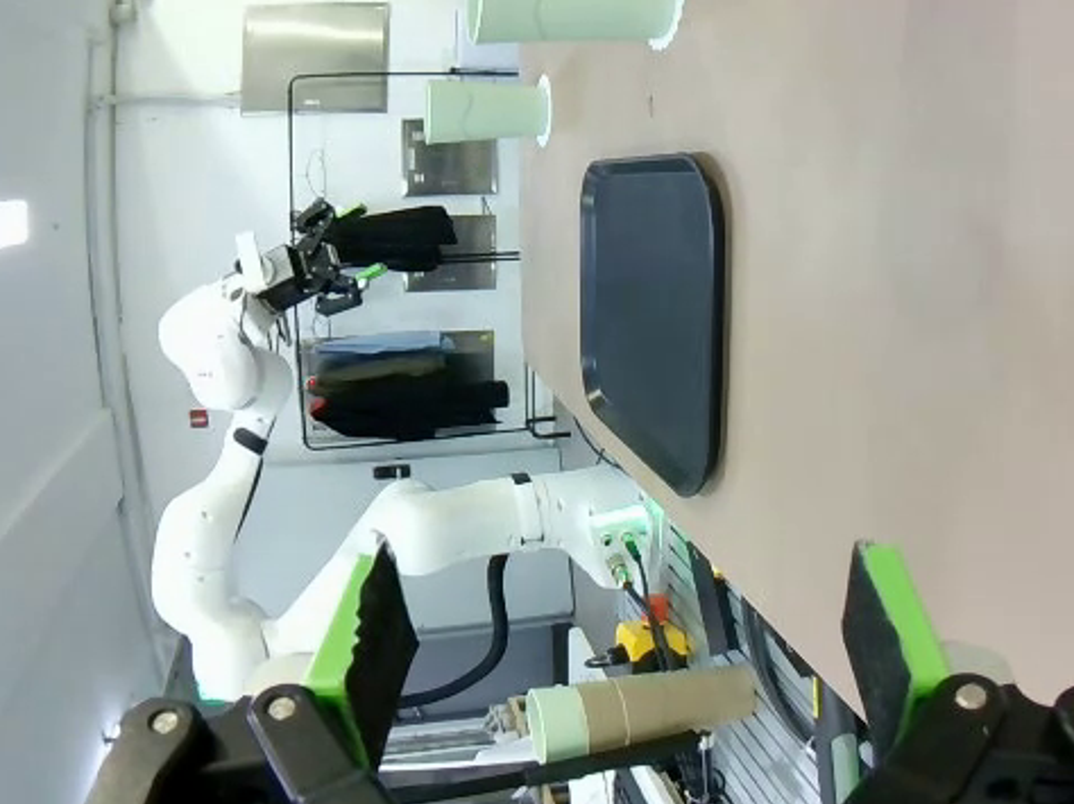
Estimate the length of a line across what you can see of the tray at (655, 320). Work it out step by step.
Actual size ≈ 26.5 cm
Edge pixels: (653, 157), (653, 472)
Apparent size = 472 − 157 = 315 px
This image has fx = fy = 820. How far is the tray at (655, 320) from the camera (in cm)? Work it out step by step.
Distance = focal length × actual size / apparent size = 820 × 26.5 / 315 = 69.0 cm
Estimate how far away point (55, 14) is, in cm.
287.9
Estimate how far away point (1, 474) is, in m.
2.488
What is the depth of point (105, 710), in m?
3.221
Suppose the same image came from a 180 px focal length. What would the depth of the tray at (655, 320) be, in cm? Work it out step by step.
Distance = focal length × actual size / apparent size = 180 × 26.5 / 315 = 15.1 cm
